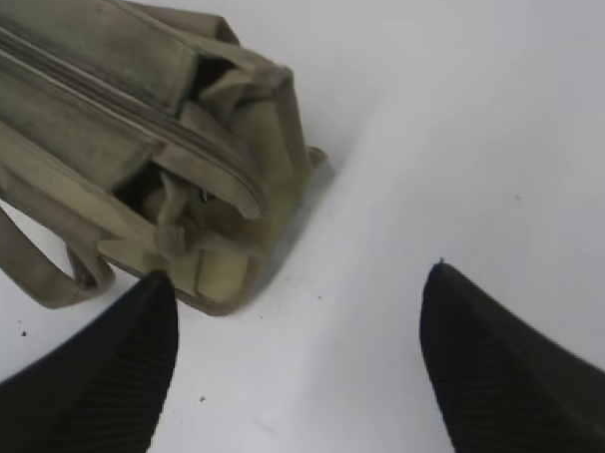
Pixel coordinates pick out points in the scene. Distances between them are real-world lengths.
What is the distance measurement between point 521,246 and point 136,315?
1.059 ft

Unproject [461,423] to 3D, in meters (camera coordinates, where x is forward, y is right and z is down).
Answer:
(0.100, 0.032, 0.039)

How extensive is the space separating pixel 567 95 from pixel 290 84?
0.264 meters

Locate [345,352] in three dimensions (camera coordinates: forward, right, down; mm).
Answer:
(348, 30, 88)

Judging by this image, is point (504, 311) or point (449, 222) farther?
point (449, 222)

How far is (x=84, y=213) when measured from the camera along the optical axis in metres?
0.209

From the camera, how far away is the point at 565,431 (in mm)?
62

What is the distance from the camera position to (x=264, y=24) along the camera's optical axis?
0.439m

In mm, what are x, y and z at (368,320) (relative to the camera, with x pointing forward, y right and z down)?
(352, 47, 67)

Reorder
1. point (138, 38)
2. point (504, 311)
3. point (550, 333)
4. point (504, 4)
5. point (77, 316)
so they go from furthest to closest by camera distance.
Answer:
point (504, 4)
point (77, 316)
point (550, 333)
point (138, 38)
point (504, 311)

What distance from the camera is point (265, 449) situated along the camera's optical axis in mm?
335

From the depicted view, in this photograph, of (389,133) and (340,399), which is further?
(389,133)

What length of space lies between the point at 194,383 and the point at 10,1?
257 millimetres

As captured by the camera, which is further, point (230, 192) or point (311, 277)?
point (311, 277)

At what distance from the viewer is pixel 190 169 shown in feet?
0.708

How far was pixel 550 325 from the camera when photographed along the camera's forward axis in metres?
0.339

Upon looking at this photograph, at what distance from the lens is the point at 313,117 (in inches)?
16.00

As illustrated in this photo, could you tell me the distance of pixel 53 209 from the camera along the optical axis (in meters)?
0.220

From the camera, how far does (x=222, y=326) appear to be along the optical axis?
0.363 m

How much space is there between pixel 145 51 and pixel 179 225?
0.267ft

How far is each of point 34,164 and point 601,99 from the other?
0.398 meters

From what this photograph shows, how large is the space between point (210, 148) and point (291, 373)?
19.0 cm

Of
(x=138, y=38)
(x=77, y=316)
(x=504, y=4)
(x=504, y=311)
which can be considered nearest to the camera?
(x=504, y=311)
